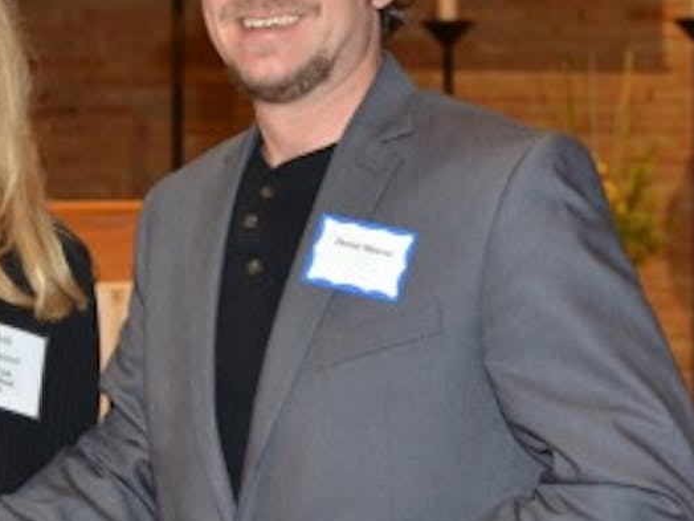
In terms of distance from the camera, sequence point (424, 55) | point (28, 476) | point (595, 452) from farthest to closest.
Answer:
point (424, 55) → point (28, 476) → point (595, 452)

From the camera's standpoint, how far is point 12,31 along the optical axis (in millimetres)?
2380

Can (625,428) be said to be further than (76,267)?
No

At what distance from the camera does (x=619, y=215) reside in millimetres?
10274

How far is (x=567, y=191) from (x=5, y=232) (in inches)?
26.9

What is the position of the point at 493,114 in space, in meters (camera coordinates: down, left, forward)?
(-0.14, -0.14, 2.16)

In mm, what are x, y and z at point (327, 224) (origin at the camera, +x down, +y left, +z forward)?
(-33, 18, 2015)

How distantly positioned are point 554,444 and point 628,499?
0.08 m

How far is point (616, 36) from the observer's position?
11.6 metres

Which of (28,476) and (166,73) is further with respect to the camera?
(166,73)

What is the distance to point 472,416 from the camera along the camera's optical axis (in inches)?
75.9

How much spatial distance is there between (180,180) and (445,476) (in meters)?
0.50

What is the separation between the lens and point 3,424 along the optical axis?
2232 mm

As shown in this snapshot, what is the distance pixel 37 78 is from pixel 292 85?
1.83 feet

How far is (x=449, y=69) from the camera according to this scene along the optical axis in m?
9.92

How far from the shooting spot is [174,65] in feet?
31.7

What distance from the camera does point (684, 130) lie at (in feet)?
38.1

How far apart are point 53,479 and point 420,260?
1.65ft

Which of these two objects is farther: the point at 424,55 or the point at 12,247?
the point at 424,55

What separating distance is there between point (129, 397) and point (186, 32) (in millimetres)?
9607

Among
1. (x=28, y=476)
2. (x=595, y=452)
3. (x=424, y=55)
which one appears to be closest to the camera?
(x=595, y=452)

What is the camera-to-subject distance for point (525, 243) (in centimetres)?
191

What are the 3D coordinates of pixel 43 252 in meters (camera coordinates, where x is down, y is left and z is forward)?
(-0.01, 0.33, 2.33)
